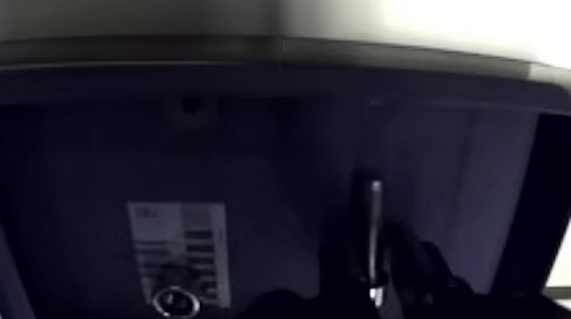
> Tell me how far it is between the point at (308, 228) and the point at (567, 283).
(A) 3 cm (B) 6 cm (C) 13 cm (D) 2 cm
C
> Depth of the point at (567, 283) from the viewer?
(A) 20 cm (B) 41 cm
A
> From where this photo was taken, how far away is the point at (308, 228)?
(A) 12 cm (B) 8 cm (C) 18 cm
C
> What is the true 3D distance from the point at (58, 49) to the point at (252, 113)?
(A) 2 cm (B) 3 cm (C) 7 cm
C
